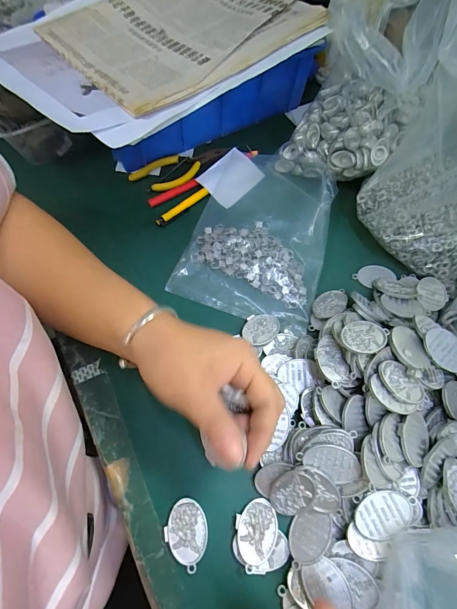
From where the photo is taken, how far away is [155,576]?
0.776ft

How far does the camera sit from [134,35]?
1.208 feet

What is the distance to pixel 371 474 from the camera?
0.770 ft

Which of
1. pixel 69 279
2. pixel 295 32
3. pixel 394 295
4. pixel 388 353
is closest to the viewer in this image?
pixel 69 279

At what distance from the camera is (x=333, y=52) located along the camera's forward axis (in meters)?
0.438

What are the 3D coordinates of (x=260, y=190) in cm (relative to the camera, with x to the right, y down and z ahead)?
(3.8, -13.8, 38.8)

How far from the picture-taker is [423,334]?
280 millimetres

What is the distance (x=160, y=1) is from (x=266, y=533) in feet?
1.910

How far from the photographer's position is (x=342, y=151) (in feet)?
1.123

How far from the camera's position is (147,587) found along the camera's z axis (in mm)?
234

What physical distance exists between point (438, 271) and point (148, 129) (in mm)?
322

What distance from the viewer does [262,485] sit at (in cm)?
26.1

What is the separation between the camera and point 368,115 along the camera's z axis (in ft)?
1.104

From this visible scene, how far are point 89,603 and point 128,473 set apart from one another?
128 millimetres

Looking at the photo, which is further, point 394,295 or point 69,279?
point 394,295

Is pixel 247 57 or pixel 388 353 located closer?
pixel 388 353

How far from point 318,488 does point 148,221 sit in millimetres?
311

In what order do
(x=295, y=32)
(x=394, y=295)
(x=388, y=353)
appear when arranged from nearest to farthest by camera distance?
(x=388, y=353), (x=394, y=295), (x=295, y=32)

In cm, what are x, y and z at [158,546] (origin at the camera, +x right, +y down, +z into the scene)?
(-5.4, 18.5, 24.4)

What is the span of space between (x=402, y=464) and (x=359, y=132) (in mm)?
317

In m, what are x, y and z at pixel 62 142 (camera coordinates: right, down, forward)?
(-0.199, -0.194, 0.383)

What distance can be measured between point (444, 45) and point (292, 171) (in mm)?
185
